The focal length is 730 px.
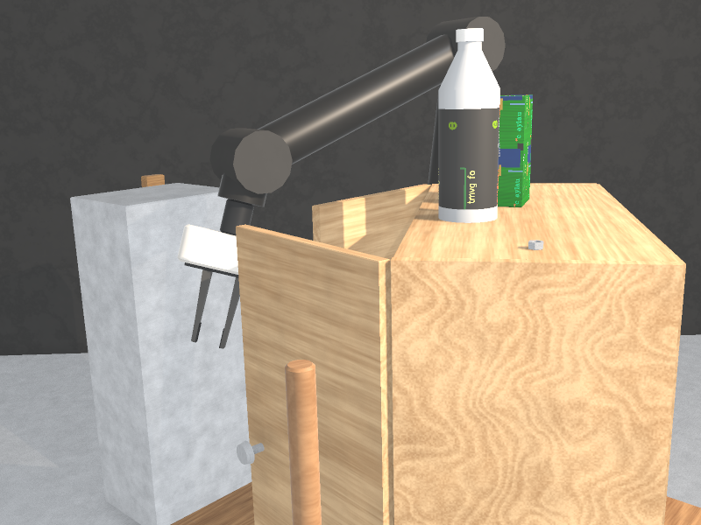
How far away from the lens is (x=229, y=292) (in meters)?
2.40

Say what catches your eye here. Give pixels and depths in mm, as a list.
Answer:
- bottle [468, 135]: 795 mm

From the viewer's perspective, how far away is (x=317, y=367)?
0.76m

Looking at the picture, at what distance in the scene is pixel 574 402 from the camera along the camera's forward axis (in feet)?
2.15

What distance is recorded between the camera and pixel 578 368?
0.65 metres

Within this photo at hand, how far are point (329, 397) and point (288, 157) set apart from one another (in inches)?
20.94

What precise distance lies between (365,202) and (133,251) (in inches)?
49.99

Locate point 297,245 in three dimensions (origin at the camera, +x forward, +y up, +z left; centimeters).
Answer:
(74.6, 1.7, 5.4)

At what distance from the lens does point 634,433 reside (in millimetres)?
651

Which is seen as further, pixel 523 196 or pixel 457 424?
pixel 523 196

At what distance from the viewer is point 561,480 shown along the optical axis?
67.4 cm

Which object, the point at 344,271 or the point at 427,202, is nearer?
the point at 344,271

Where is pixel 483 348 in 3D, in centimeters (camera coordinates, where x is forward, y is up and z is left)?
(65.7, -7.7, -11.9)

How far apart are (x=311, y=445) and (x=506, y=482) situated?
24.7 centimetres

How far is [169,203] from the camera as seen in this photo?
218.2 centimetres

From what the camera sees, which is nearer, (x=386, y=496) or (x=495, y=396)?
(x=495, y=396)

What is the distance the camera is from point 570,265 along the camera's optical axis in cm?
62.6

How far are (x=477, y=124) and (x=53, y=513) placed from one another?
7.431ft
